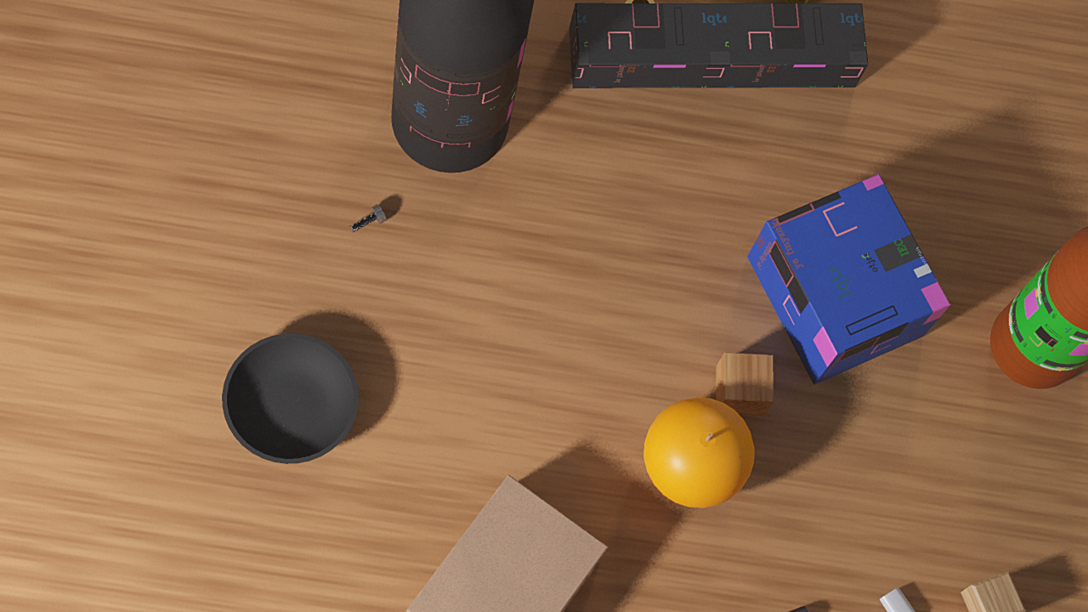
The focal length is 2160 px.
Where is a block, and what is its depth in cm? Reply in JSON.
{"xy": [745, 382], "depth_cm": 132.0}
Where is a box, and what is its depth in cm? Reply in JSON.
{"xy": [716, 45], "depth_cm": 138.4}
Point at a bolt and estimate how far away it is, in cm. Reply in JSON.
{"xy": [371, 218], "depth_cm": 135.5}
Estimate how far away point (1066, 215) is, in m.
1.410
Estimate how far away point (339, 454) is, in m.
1.313
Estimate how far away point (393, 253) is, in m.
1.357
